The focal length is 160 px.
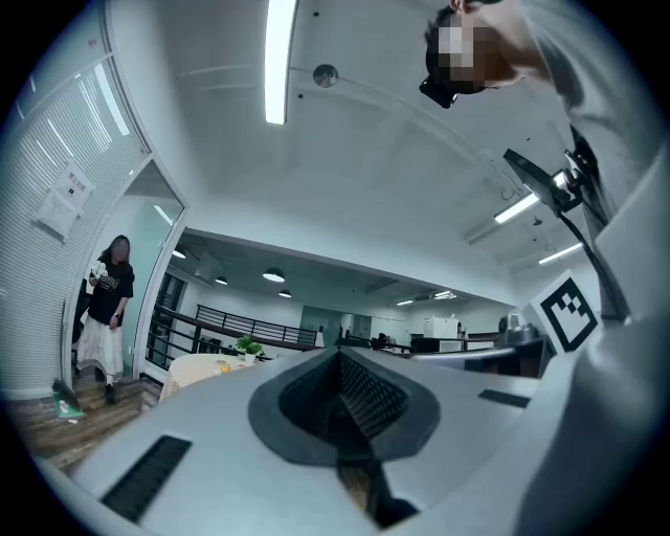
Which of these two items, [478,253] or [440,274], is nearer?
[440,274]

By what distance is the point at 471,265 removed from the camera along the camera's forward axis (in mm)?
3016

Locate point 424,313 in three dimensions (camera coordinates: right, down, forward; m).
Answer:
(4.626, 2.272, 7.449)

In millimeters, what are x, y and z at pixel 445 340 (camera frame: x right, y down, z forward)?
(1143, 738, 1372)

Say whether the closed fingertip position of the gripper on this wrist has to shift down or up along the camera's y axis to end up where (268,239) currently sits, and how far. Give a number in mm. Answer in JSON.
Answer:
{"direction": "up", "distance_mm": 481}

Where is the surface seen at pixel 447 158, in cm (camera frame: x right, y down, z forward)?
(186.7, -186.0, 198.5)

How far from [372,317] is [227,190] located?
735.9 centimetres

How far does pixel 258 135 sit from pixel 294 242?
200.2 centimetres

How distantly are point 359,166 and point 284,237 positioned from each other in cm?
182.5

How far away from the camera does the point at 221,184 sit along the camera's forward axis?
2.202 meters

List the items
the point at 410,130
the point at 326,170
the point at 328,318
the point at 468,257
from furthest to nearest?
1. the point at 328,318
2. the point at 468,257
3. the point at 326,170
4. the point at 410,130

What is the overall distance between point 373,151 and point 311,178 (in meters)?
1.168

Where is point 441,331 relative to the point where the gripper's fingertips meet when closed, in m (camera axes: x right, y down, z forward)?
(1.150, 0.621, 1.373)

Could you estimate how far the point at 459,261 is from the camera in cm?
292.6

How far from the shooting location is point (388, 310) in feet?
25.207

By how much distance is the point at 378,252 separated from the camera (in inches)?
96.11

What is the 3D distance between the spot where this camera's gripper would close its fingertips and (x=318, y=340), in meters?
7.748

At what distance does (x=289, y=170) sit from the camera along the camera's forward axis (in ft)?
8.398

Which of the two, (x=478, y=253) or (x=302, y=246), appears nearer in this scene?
(x=302, y=246)

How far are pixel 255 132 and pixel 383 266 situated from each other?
10.044 feet

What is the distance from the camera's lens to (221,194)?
2.148 m

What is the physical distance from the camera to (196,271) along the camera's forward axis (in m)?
4.185

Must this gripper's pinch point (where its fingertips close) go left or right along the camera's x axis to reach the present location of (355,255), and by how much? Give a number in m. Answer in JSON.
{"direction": "right", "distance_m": 0.287}

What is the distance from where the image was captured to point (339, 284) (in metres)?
7.682

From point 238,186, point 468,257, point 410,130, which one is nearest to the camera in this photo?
point 410,130

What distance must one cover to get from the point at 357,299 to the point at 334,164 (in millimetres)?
6148
